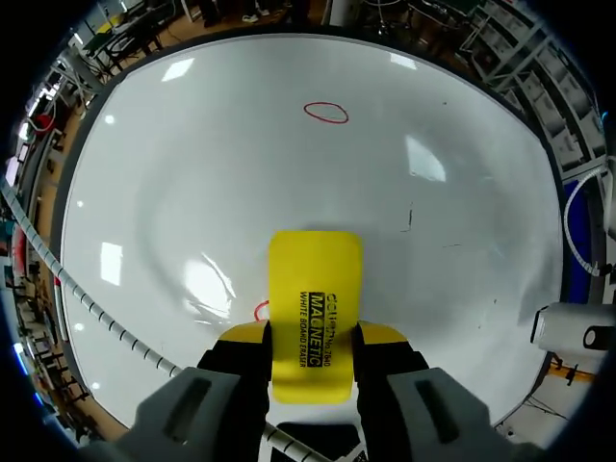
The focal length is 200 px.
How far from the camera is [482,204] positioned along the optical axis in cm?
14.7

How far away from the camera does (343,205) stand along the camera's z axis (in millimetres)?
139

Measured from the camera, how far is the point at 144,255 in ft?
0.413

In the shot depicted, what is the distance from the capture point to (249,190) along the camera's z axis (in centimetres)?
13.7

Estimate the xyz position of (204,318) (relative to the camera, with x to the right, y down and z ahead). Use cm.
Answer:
(-7.9, 6.0, 12.4)

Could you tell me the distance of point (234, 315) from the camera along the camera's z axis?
126 millimetres

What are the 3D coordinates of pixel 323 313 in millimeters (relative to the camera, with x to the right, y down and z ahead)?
(5, 38, 94)

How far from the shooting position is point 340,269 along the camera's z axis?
9.7 centimetres

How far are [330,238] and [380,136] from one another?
10.8 centimetres

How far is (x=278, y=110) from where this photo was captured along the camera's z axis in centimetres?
14.6

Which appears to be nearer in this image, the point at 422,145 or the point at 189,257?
the point at 189,257

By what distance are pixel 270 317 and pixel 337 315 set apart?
0.107ft

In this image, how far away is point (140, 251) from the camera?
126 mm

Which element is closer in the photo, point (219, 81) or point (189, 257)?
point (189, 257)

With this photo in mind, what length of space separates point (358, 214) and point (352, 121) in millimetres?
80

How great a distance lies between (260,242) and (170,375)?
0.501 ft

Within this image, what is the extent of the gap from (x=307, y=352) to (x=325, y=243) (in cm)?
5.6

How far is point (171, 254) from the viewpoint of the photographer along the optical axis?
0.420 ft

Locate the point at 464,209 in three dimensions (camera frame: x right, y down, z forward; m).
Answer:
(0.136, -0.024, 0.144)

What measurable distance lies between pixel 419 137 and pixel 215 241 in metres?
0.190
